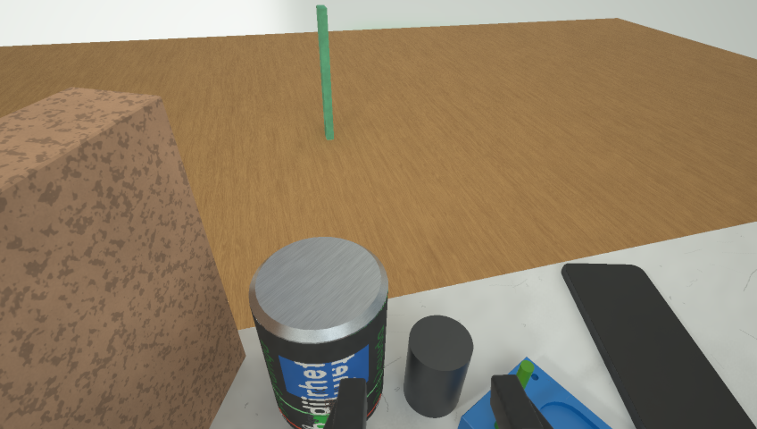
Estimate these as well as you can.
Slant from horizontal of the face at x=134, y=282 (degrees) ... 90
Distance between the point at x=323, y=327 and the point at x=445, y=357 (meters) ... 0.09
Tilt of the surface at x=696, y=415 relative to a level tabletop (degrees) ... 0
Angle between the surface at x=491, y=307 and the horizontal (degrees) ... 0
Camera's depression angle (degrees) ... 38
